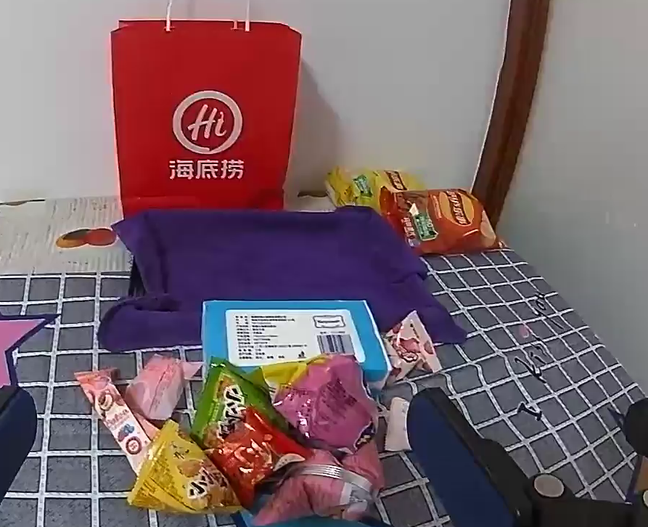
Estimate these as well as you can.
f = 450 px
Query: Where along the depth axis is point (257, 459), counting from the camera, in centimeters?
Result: Somewhere near 28.5 centimeters.
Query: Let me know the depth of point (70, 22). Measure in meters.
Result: Point (70, 22) sits about 0.465 meters away.
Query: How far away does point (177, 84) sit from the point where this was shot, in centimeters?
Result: Roughly 46.8 centimeters.
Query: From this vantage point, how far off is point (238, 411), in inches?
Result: Roughly 11.9 inches from the viewpoint.
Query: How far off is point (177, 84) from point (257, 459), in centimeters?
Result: Roughly 40.8 centimeters in a straight line.
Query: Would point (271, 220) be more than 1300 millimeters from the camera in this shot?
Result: No
